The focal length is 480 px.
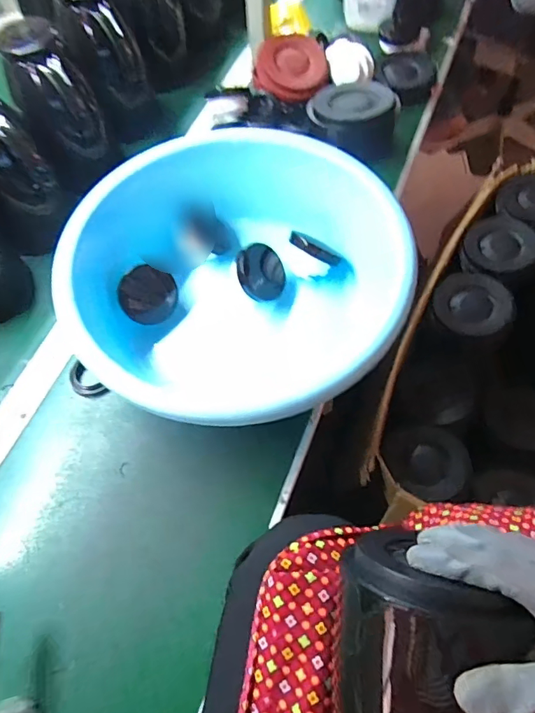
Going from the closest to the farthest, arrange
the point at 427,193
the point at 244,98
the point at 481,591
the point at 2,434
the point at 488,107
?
the point at 481,591, the point at 2,434, the point at 244,98, the point at 427,193, the point at 488,107

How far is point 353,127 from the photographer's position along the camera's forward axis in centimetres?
77.3

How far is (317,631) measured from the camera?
357mm

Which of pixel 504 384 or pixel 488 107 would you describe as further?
pixel 488 107

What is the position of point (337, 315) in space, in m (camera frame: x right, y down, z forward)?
(0.091, -0.054, 0.624)

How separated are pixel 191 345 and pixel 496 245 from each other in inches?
19.72

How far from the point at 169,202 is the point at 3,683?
55.6 cm

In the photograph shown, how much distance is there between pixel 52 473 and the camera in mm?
555

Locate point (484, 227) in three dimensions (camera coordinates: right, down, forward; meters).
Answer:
(0.355, -0.211, 0.780)

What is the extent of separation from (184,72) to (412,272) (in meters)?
0.622

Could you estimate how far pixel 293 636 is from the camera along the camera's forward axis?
0.359 meters

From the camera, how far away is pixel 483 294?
2.305 feet

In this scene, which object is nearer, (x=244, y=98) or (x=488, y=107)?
(x=244, y=98)

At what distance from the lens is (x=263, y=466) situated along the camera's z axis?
1.788 ft

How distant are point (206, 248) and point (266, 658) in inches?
19.36

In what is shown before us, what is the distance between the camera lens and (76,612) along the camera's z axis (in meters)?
0.487

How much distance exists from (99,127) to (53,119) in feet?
0.215

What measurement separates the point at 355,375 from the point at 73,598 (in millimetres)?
370

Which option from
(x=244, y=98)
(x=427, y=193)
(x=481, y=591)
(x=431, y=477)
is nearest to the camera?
(x=481, y=591)

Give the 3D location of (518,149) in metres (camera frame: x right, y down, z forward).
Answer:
(0.922, -0.761, 1.750)

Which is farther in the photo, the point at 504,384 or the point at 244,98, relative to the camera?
the point at 244,98

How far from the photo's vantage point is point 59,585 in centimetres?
50.0

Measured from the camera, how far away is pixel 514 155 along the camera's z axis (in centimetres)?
176.6
